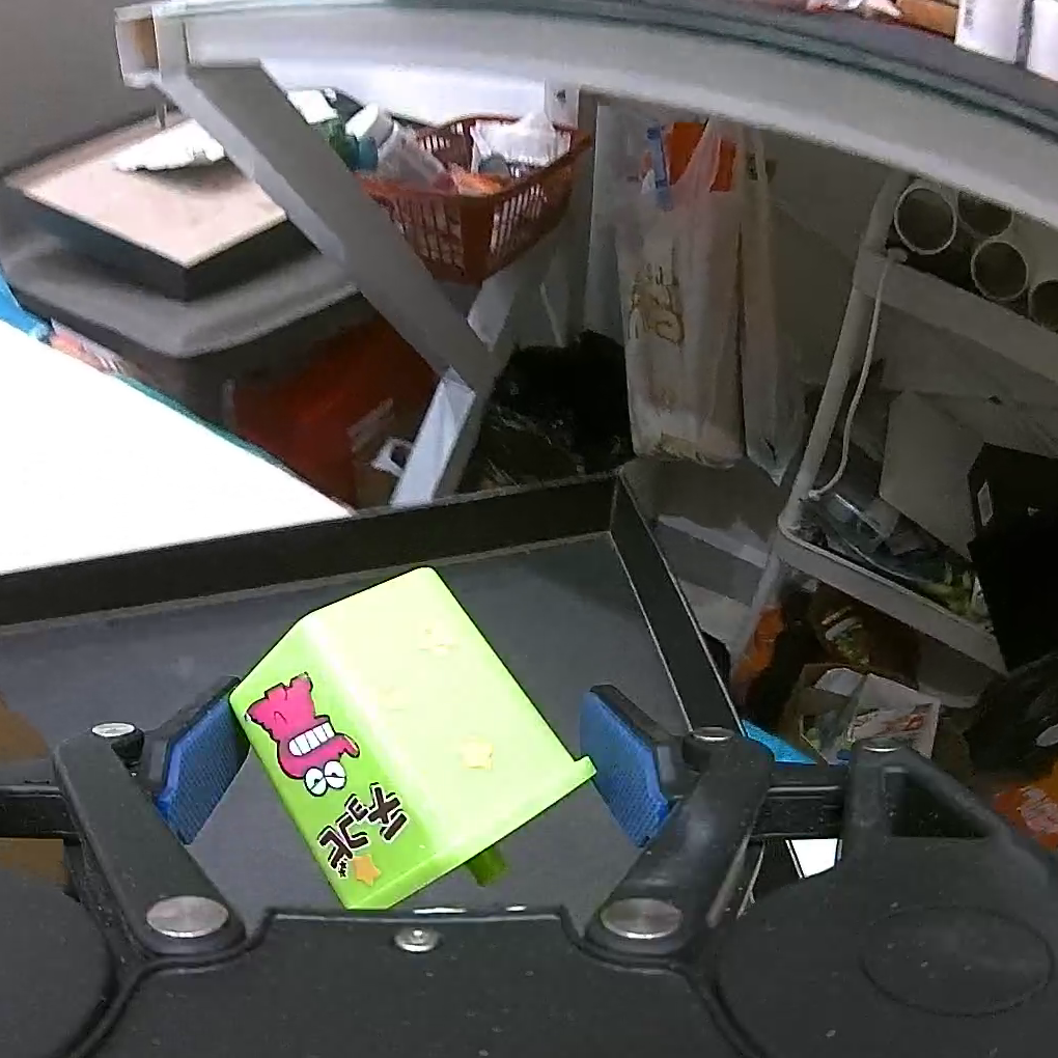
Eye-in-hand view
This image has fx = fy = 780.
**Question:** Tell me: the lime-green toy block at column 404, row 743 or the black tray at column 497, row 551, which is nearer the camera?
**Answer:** the lime-green toy block

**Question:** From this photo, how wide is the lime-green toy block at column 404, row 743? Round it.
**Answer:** approx. 4 centimetres

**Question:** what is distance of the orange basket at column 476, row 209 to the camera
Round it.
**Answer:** approx. 50 centimetres

